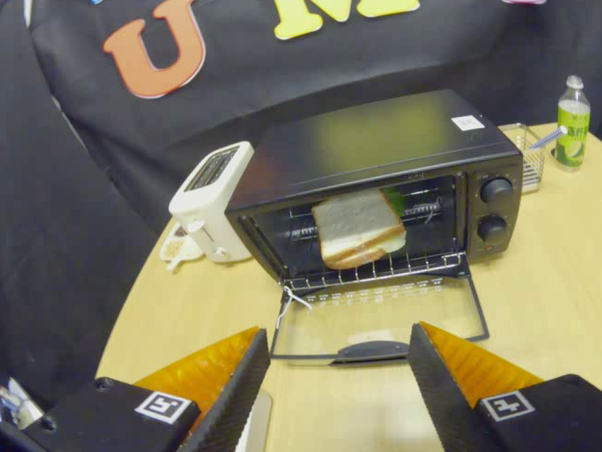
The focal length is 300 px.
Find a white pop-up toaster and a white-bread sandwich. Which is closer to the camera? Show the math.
White pop-up toaster: at (211, 201), depth ≈ 42.0 cm
White-bread sandwich: at (358, 228), depth ≈ 36.2 cm
Compare the depths: 36.2 < 42.0
Closer: white-bread sandwich
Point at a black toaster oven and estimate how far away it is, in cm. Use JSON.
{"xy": [379, 153], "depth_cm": 31.8}
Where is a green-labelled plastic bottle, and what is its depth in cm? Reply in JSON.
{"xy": [572, 123], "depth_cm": 37.8}
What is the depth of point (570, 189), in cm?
42.6
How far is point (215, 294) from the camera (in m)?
0.464
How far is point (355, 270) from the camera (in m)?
0.387
